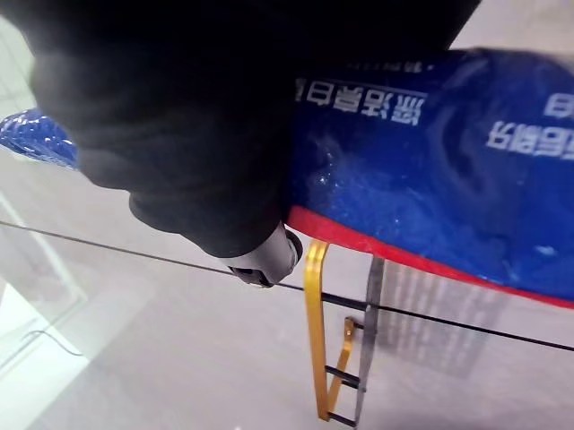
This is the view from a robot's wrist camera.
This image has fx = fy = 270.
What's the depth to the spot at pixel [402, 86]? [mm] Around 56 millimetres.
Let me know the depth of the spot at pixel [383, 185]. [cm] Depth: 6 centimetres.
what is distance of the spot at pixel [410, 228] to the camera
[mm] Somewhere near 63 millimetres.
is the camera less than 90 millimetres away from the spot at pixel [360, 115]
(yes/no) Yes.
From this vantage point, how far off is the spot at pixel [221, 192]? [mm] 68 millimetres.
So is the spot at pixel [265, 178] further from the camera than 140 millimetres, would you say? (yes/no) No.
